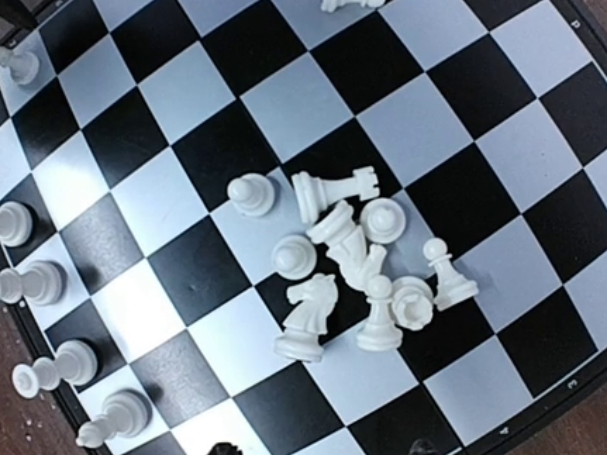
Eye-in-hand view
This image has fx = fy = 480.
[request] Distance of the surface at (338, 16) from the lens? Reply in plain English.
[reply] Estimated at 172 mm.
[request] Work out how far the surface at (555, 72) is from the camera's viewpoint. Reply in plain English.
[reply] Close to 160 mm.
[request] the depth at the surface at (458, 124)? Reply in plain English.
[reply] Approximately 165 mm.
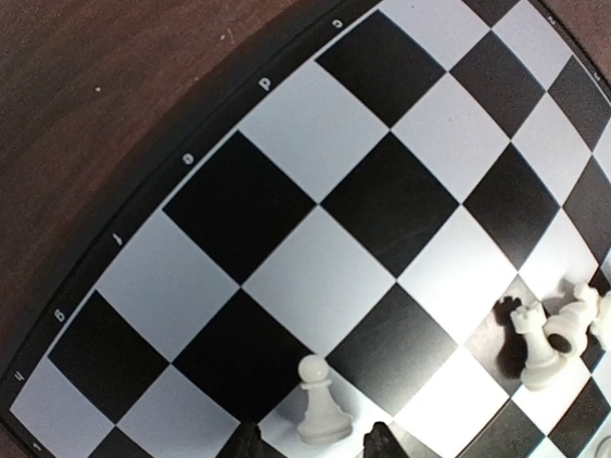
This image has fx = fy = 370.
[request] Distance of the surface at (303, 13) from the lens? Reply in plain English.
[reply] Estimated at 122 mm.
[request] Work out how far the surface at (374, 358) is from the camera's viewpoint. Reply in plain English.
[reply] Close to 102 mm.
[request] the depth at the surface at (415, 215)? Reply in plain English.
[reply] Approximately 105 mm.
